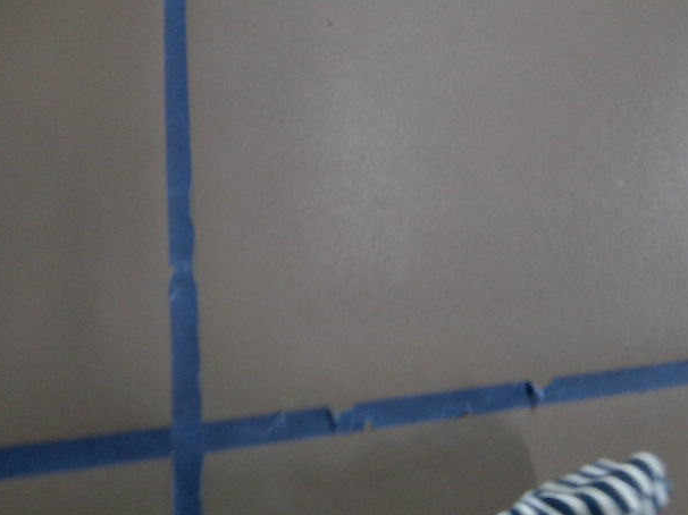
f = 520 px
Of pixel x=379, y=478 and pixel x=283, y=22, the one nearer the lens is pixel x=379, y=478.
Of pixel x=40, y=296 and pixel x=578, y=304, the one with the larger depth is pixel x=578, y=304.
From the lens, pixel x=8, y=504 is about 16.1 cm away.
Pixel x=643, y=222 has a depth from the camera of 24.6 cm.
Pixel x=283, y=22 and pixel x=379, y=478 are 21.2 cm apart.
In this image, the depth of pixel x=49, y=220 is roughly 19.9 cm.
